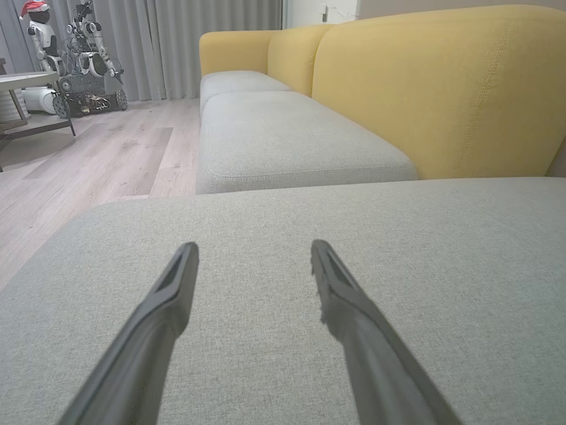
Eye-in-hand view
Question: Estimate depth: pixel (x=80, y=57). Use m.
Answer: 2.649 m

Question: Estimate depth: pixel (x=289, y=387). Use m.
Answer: 0.218 m

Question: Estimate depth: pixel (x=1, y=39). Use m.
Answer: 2.589 m

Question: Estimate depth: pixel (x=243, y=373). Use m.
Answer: 0.223 m

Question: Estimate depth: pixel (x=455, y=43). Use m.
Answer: 0.703 m

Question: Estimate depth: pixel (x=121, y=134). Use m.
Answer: 2.104 m

